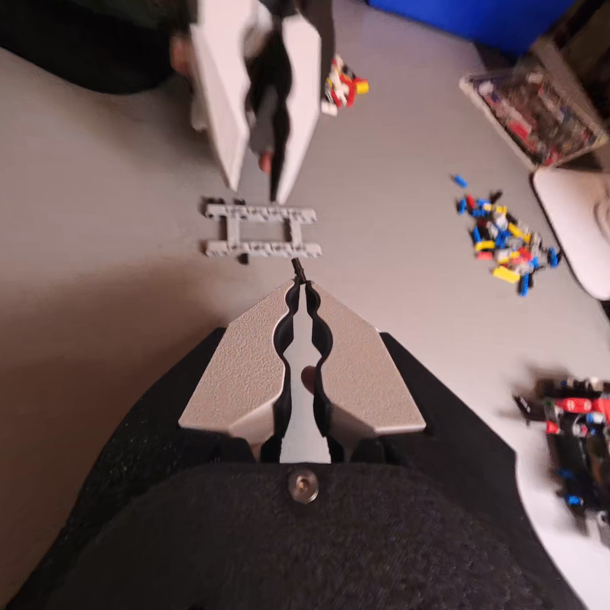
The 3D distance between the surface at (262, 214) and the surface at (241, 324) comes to 5 in.
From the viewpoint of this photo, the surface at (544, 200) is 12 in away.
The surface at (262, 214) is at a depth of 8 in.
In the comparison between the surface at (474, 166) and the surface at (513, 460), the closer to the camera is the surface at (513, 460).
